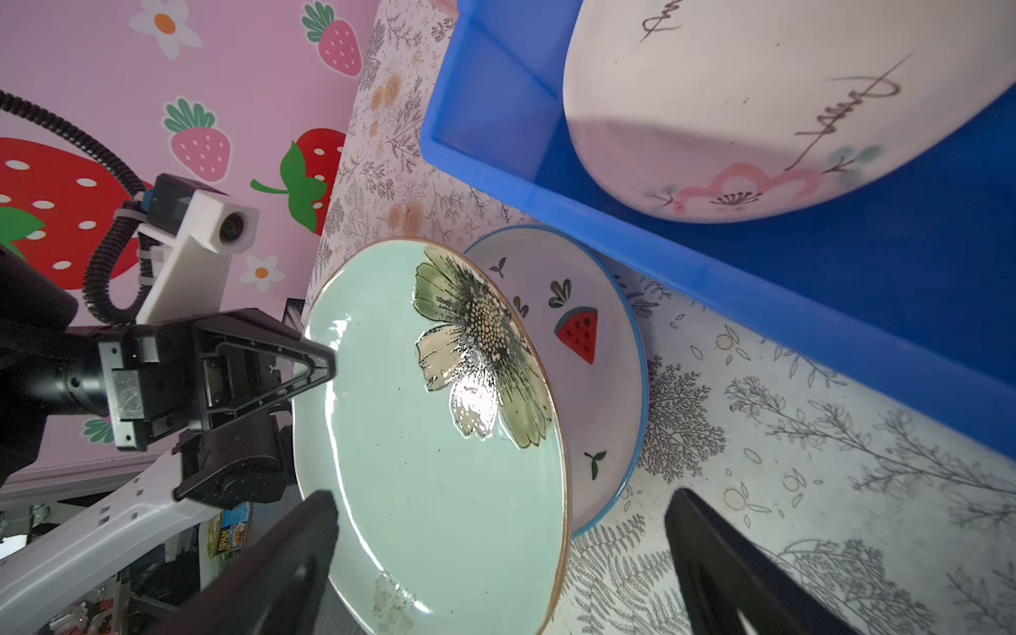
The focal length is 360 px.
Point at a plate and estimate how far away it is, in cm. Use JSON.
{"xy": [545, 272], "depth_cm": 25.6}
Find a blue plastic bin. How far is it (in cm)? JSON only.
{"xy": [876, 279], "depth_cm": 14.5}
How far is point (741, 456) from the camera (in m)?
0.176
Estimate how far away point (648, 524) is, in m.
0.203
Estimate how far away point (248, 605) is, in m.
0.064
